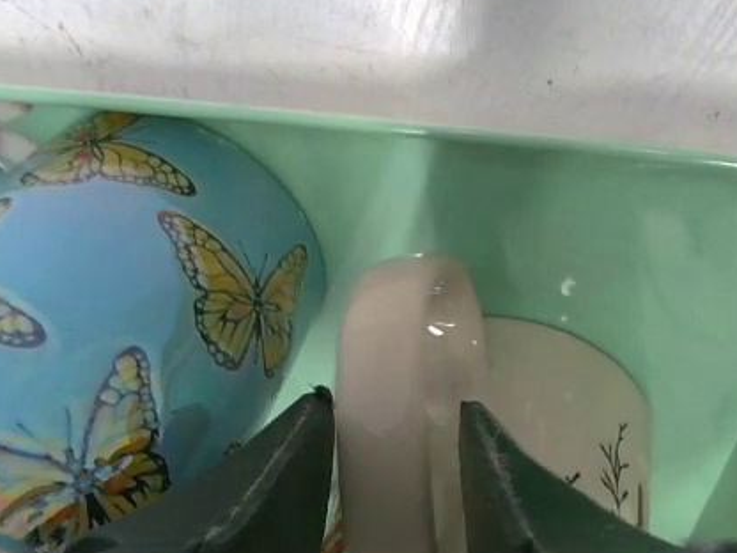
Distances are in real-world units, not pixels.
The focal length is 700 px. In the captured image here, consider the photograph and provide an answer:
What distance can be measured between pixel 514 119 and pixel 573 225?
29 millimetres

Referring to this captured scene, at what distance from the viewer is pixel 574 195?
0.528 ft

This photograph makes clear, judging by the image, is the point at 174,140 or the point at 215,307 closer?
the point at 215,307

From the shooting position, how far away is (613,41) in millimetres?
141

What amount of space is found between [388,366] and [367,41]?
71 millimetres

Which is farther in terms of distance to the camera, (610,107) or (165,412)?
(610,107)

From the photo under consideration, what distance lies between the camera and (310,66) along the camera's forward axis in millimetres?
164

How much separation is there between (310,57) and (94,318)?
0.076 meters

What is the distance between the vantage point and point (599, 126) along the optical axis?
0.152m

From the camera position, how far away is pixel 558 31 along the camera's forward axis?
143 mm

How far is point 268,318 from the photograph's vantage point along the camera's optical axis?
15.7 cm

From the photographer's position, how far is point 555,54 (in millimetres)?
146

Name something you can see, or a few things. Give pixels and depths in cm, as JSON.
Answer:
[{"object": "blue butterfly mug", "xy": [66, 342], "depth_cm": 12.5}]

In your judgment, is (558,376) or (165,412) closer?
(165,412)

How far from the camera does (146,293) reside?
138mm

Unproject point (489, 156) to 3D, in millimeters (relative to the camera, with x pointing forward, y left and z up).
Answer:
(161, -28, 27)

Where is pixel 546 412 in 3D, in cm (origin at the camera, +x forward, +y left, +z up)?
(17.2, -4.5, -3.4)

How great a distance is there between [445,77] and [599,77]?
0.108 feet
